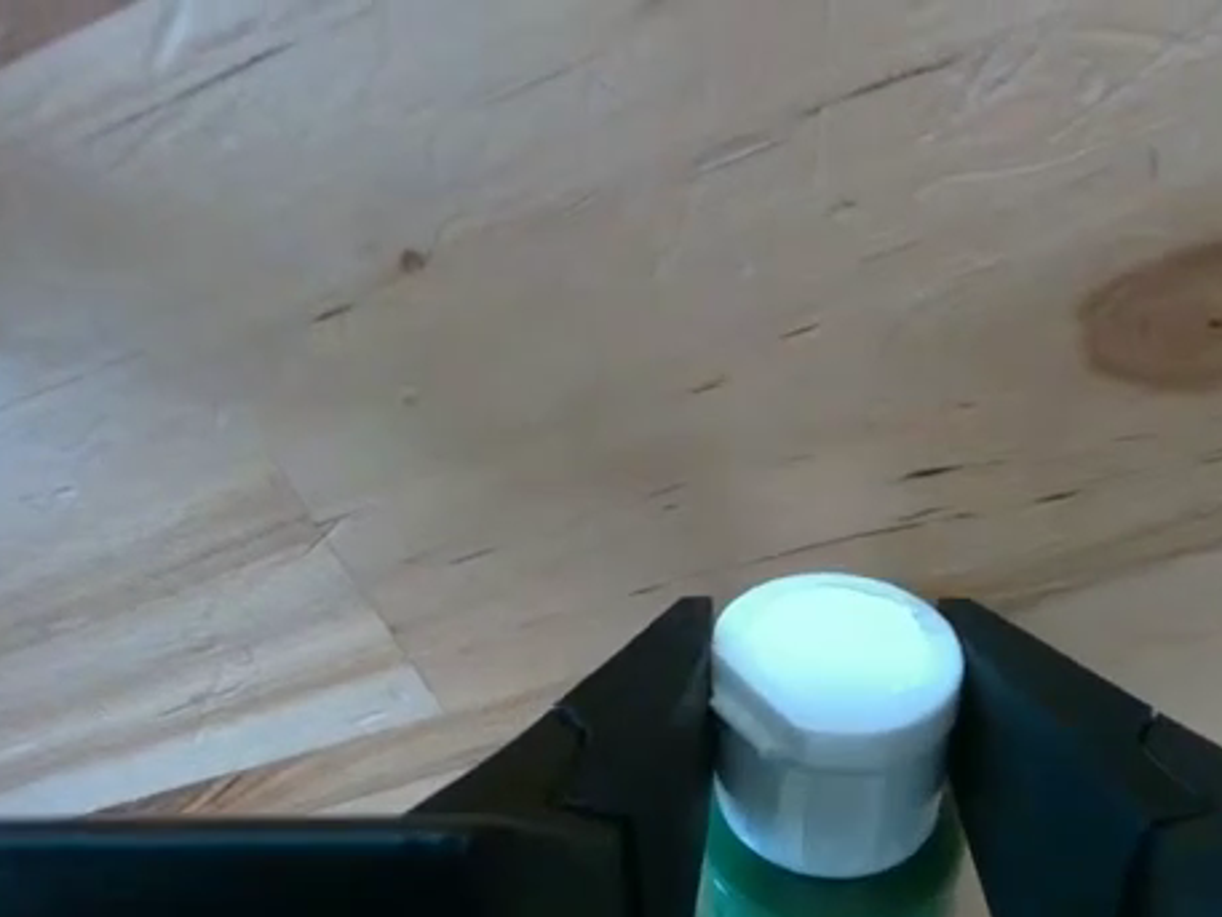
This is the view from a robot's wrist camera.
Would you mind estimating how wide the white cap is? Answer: 2.2 centimeters
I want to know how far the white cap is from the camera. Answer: 9.0 centimeters
